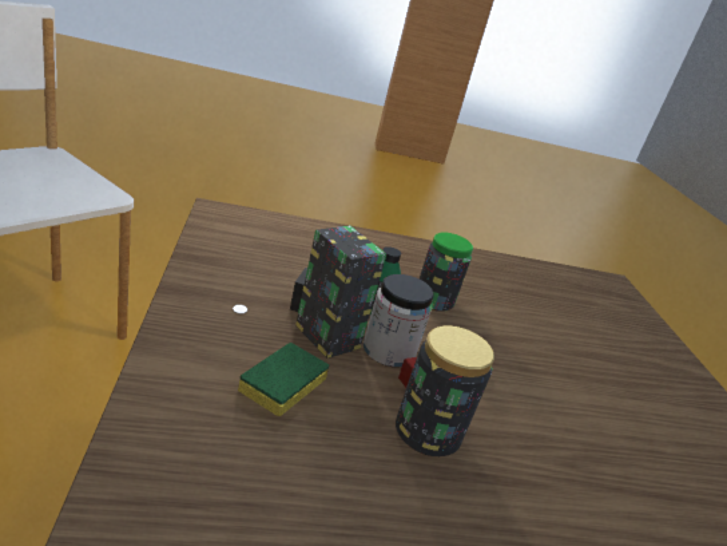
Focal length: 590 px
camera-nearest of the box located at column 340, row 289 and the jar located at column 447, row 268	The box.
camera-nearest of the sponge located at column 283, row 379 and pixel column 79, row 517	Pixel column 79, row 517.
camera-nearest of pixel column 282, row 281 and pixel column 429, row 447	Pixel column 429, row 447.
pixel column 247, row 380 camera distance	73 centimetres.
